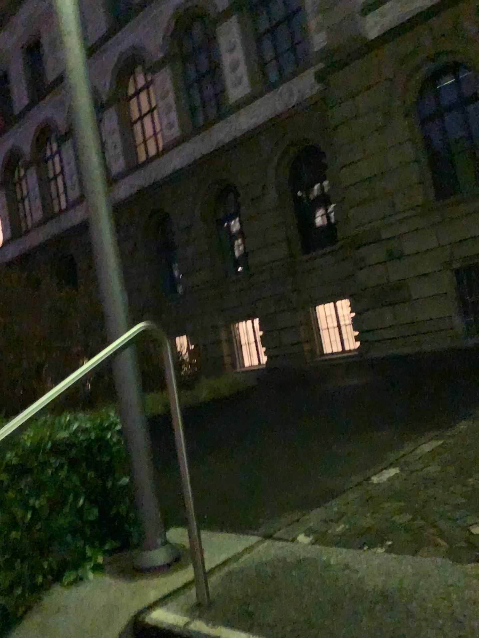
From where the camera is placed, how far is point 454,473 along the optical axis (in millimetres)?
2711

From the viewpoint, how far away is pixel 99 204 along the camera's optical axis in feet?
7.60

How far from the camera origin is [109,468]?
101 inches

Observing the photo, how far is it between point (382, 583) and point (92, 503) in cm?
137

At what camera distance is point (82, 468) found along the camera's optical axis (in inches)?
98.7

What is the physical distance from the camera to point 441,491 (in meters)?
2.49

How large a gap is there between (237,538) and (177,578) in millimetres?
401

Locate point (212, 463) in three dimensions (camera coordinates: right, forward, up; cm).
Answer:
(-21, 432, -123)

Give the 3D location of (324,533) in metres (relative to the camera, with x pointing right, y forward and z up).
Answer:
(0.37, 2.27, -0.95)

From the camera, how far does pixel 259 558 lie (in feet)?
7.01

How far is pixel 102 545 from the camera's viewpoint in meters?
2.47

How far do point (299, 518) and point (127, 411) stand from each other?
3.21 ft

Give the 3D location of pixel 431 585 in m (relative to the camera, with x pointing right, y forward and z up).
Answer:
(0.61, 1.67, -0.86)

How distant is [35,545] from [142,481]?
1.67 feet

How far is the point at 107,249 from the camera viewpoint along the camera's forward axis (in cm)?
234

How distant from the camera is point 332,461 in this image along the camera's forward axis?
3.56 meters
